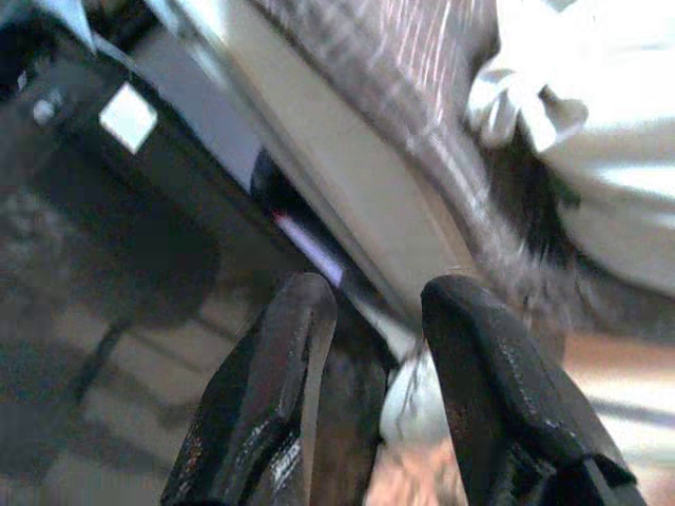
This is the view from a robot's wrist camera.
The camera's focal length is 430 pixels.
Q1. Depth ordering question: the point at <643, 143> in front of the point at <373, 59> relative to the camera? True or false?
A1. true

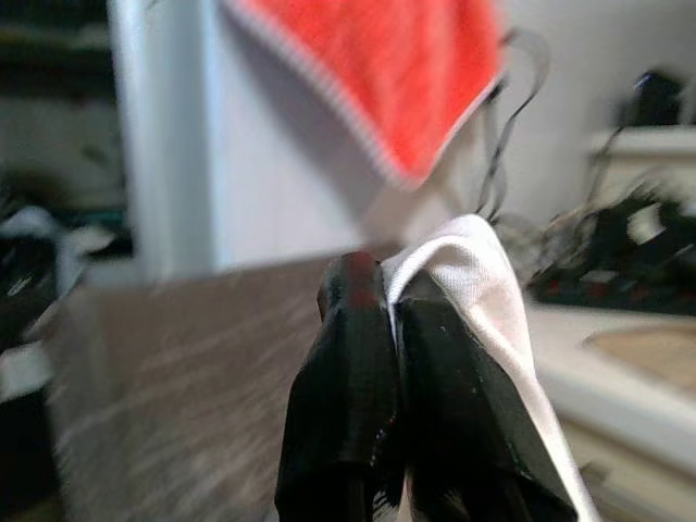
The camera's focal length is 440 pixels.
Q2. Depth ordering question: the point at <320, 218> in front of the point at <124, 312> relative to the camera? True or false?
A2. false

